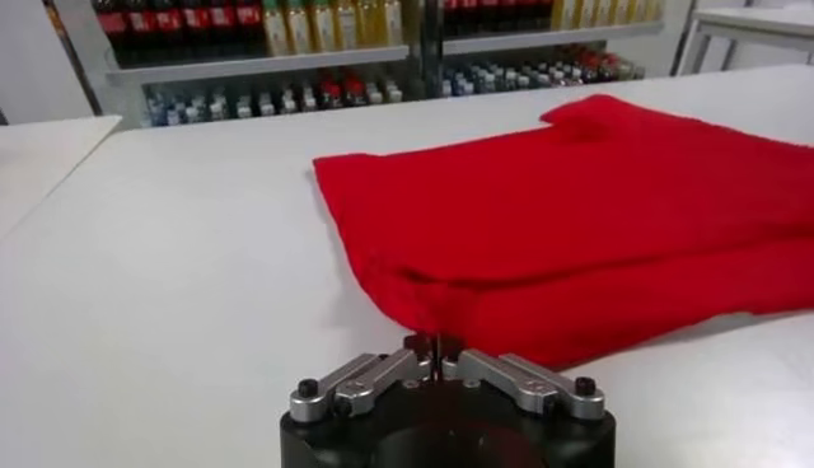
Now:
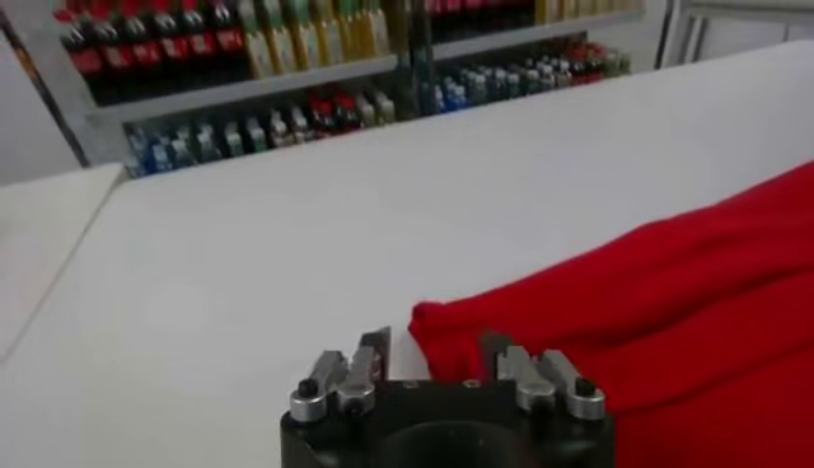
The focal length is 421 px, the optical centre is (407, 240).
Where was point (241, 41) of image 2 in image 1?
[258, 17]
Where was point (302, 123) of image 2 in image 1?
[311, 103]
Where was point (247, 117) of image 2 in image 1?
[261, 93]
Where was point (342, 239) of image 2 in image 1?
[292, 196]
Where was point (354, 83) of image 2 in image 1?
[365, 70]
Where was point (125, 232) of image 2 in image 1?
[108, 172]
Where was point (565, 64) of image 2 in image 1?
[577, 71]
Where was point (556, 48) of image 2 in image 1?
[571, 55]
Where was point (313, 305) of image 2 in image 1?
[248, 244]
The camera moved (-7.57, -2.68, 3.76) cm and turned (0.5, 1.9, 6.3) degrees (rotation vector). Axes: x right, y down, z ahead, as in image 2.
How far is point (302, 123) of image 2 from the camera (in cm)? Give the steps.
Same point in image 1: (311, 103)
Lens distortion: small
Without the rotation = (311, 103) rotated by (-0.5, -1.9, -6.3) degrees = (282, 118)
Shift in x = 282 - 302 = -20 px
Pixels from centre = 282 - 407 = -125 px
Depth = (focal length * move right - pixels from centre * move ahead) / shift = (421 * (-7.57) - (-125) * 3.76) / (-20) = (-3186.97 - (-470)) / (-20) = -2716.97 / (-20) = 135.8 cm
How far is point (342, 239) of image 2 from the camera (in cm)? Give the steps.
Same point in image 1: (292, 196)
Lens distortion: small
Without the rotation = (292, 196) rotated by (-0.5, -1.9, -6.3) degrees = (273, 213)
Shift in x = 273 - 342 = -69 px
Pixels from centre = 273 - 407 = -134 px
Depth = (focal length * move right - pixels from centre * move ahead) / shift = (421 * (-7.57) - (-134) * 3.76) / (-69) = (-3186.97 - (-503.84)) / (-69) = -2683.13 / (-69) = 38.9 cm
